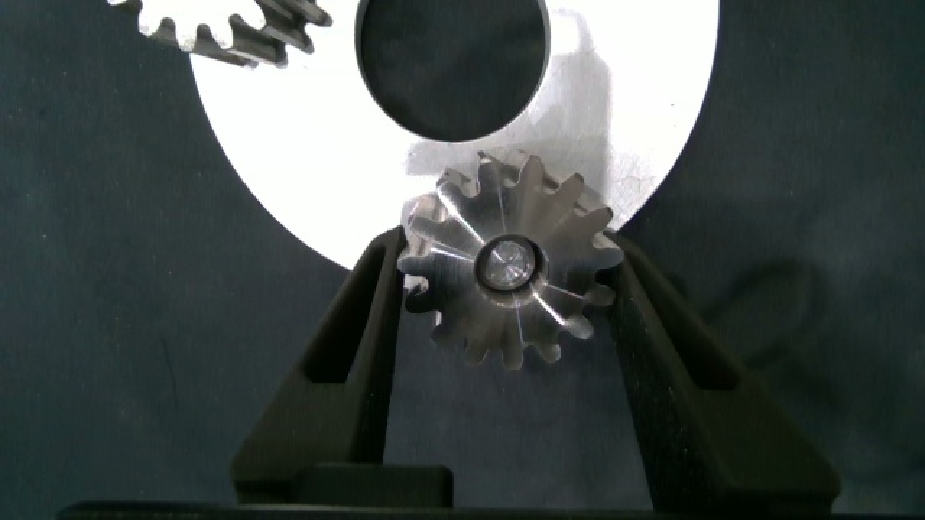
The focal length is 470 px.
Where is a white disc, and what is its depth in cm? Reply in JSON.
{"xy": [333, 165], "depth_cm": 13.0}
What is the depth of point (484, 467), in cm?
16.7
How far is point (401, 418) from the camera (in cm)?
16.0
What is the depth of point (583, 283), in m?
0.101
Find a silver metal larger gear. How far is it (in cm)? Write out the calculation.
Location: (509, 252)
Opposite edges: (496, 349), (527, 156)
Size in the image = sqrt((527 - 496)**2 + (349 - 156)**2) = 195 px
Physical size ~ 4.3 cm
Depth = focal length * physical size / size in the image = 470 * 4.3 / 195 = 10.4 cm
